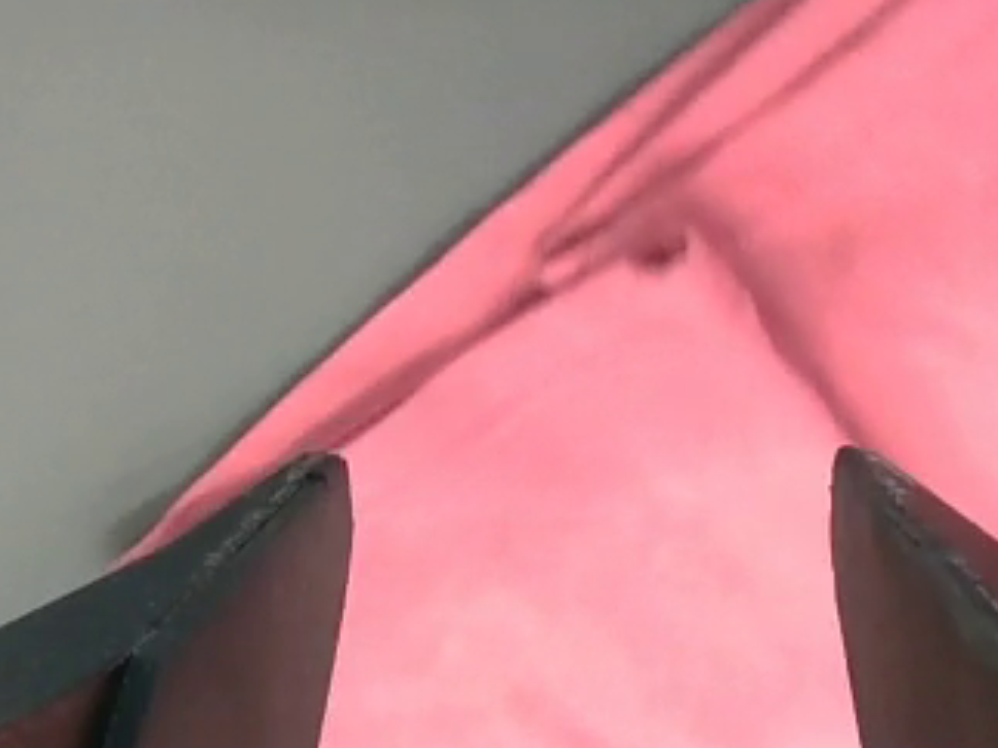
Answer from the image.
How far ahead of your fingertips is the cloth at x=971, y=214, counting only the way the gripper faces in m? 0.081 m
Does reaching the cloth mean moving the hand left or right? right
